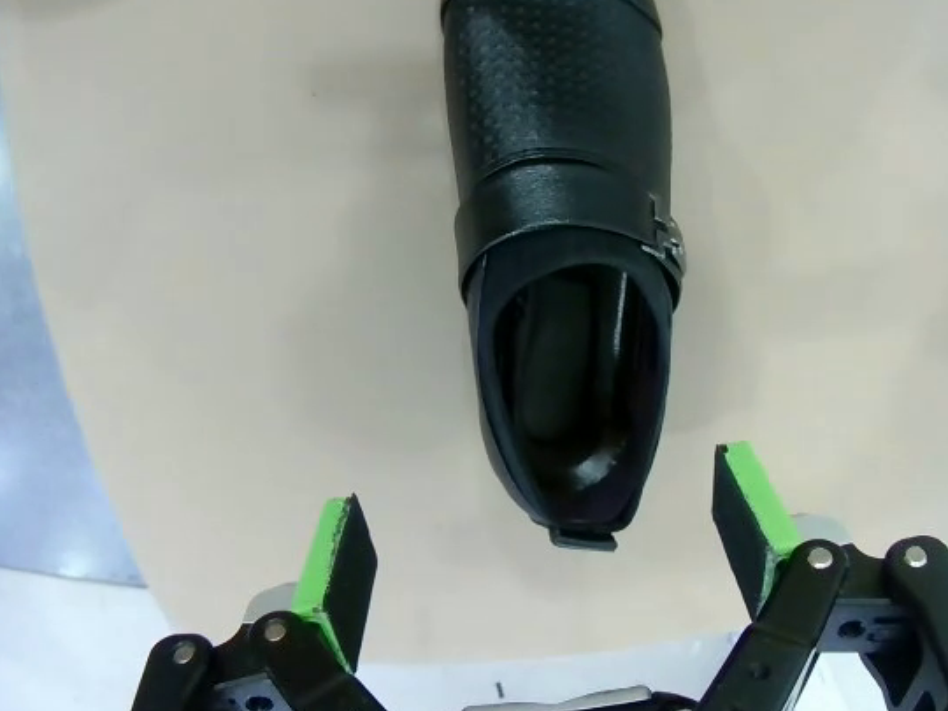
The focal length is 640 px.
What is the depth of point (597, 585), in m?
0.358
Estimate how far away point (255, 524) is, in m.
0.347
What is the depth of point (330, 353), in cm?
30.5
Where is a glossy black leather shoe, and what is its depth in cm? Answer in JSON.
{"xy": [555, 69], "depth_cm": 19.9}
